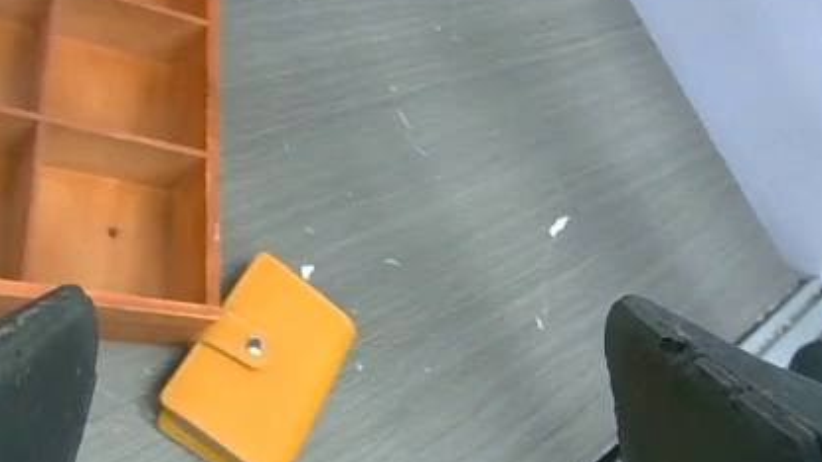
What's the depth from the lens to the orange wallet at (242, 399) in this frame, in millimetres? 418
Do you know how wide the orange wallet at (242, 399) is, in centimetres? 7.3
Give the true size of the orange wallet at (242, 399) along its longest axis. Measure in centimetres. 10.4
